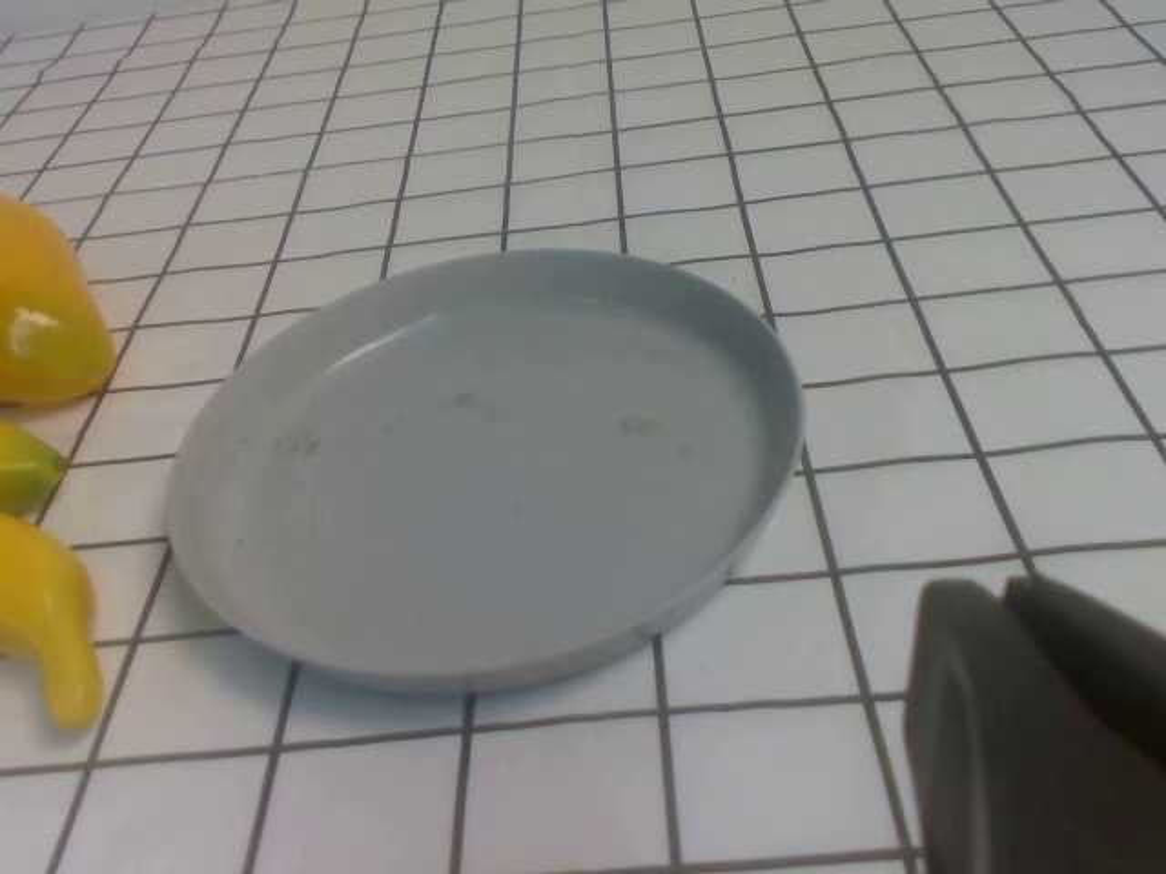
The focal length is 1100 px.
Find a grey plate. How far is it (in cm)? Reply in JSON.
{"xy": [494, 457], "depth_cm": 36.8}
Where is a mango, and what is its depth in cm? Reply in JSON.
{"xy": [37, 310], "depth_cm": 40.9}
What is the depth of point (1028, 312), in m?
0.402
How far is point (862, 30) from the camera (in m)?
0.612
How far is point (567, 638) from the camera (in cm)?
30.6
